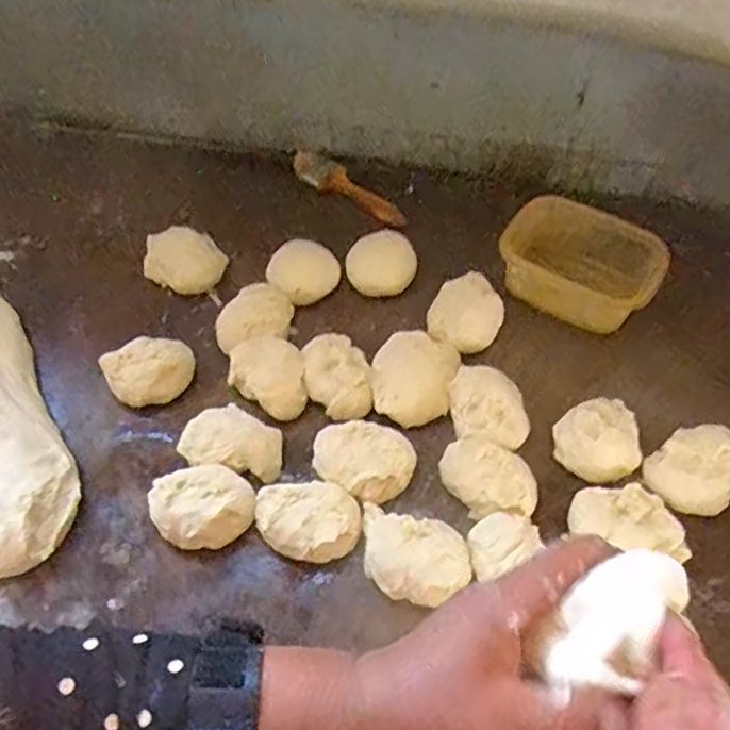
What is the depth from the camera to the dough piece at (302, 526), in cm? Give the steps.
Edges: (254, 521), (361, 521)
Physical span parallel to the image plane ≈ 9.1 cm
Apparent span = 361 − 254 = 107 px
Focal length ≈ 700 px
Distance from the camera = focal length × physical span / apparent span = 700 × 9.1 / 107 = 59.5 cm
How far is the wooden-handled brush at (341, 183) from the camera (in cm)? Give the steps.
Edges: (292, 161), (406, 220)
Physical span parallel to the image plane ≈ 15.8 cm
Apparent span = √((406 − 292)² + (220 − 161)²) = 128 px
Distance from the camera = focal length × physical span / apparent span = 700 × 15.8 / 128 = 86.4 cm
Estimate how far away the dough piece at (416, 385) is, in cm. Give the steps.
Edges: (416, 329), (416, 427)
Physical span parallel to the image plane ≈ 9.4 cm
Apparent span = 427 − 329 = 98 px
Distance from the camera = focal length × physical span / apparent span = 700 × 9.4 / 98 = 67.1 cm
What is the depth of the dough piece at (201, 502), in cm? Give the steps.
Edges: (147, 505), (256, 505)
Physical span parallel to the image plane ≈ 9.5 cm
Apparent span = 256 − 147 = 109 px
Distance from the camera = focal length × physical span / apparent span = 700 × 9.5 / 109 = 61.0 cm
